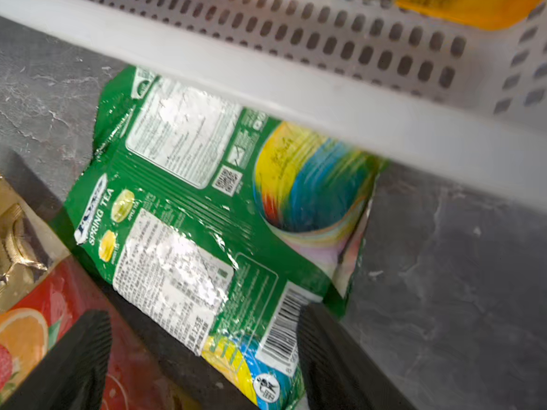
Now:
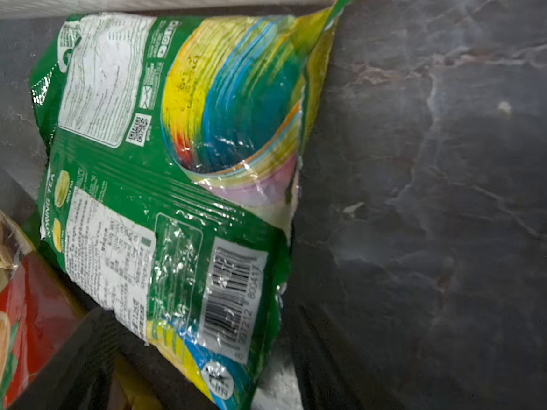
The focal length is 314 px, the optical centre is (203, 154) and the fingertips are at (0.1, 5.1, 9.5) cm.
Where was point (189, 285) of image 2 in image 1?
[257, 314]
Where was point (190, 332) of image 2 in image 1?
[251, 350]
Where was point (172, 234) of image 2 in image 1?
[249, 271]
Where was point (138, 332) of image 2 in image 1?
[192, 344]
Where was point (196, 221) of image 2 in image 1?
[273, 265]
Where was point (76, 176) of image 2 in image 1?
[144, 199]
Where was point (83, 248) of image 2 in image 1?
[145, 265]
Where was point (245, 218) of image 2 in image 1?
[313, 271]
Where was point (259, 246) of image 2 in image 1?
[320, 293]
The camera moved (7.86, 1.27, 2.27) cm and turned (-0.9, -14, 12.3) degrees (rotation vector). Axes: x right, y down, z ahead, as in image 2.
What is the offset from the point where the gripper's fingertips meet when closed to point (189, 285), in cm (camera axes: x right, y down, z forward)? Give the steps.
Match in image 1: (257, 314)
Lens distortion: small
Corrected for the turn = (257, 314) rotated by (0.9, 14, -12.3) degrees = (376, 297)
Disparity in x = 376 − 189 = 187 px
Pixels from centre = 376 − 203 = 173 px
Depth = (focal length × move right − pixels from centre × move ahead) ÷ disparity = (314 × 7.86 − 173 × 2.27) ÷ 187 = (2468.04 − 392.71) ÷ 187 = 2075.33 ÷ 187 = 11.1 cm
Right of the camera ≈ -0.5 cm
Down from the camera ≈ 4.3 cm
From the fingertips = (right, down, depth) − fingertips = (-0.5, 4.3, 11.1) − (0.1, 5.1, 9.5) = (-0.6, -0.8, 1.6) cm
Would the fingertips close on that exact spot? no
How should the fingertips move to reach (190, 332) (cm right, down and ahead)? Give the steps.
Match in image 1: (251, 350)
Lens distortion: small
Corrected for the turn = (251, 350) rotated by (0.9, 14, -12.3) degrees = (378, 336)
Disparity in x = 378 − 190 = 188 px
Pixels from centre = 378 − 203 = 175 px
Depth = (focal length × move right − pixels from centre × move ahead) ÷ disparity = (314 × 7.86 − 175 × 2.27) ÷ 188 = (2468.04 − 397.25) ÷ 188 = 2070.79 ÷ 188 = 11.0 cm
Right of the camera ≈ -0.4 cm
Down from the camera ≈ 5.8 cm
From the fingertips = (right, down, depth) − fingertips = (-0.4, 5.8, 11.0) − (0.1, 5.1, 9.5) = (-0.5, 0.7, 1.5) cm
Would the fingertips close on that exact spot? maybe
